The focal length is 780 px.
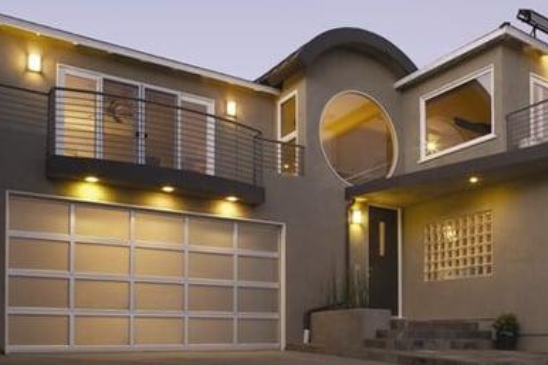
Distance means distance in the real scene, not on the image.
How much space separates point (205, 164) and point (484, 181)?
17.1ft

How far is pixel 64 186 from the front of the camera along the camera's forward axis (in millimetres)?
12355

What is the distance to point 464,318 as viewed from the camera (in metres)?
14.2

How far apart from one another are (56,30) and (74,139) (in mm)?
1915

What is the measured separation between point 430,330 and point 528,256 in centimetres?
210

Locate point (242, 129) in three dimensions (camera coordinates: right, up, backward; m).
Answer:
(-0.63, 1.05, -15.54)

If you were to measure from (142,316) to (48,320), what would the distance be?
1.60 m

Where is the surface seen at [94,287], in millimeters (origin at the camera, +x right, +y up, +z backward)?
(-2857, -1674, -12661)

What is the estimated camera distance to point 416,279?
15.6 metres

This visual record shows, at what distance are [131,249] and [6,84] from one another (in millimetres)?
3393

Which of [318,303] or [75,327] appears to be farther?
[318,303]

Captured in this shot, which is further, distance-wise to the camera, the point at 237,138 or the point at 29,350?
the point at 237,138

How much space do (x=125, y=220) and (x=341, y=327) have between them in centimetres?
408

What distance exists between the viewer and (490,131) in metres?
15.1

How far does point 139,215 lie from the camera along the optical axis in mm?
13261

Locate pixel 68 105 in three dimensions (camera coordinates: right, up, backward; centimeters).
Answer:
(-349, 131, -1348)

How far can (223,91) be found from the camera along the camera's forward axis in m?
15.7

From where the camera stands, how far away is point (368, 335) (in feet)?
41.8

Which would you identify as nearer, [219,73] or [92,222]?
[92,222]

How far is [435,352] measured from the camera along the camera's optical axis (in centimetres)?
1163

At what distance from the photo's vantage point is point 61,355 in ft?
37.9
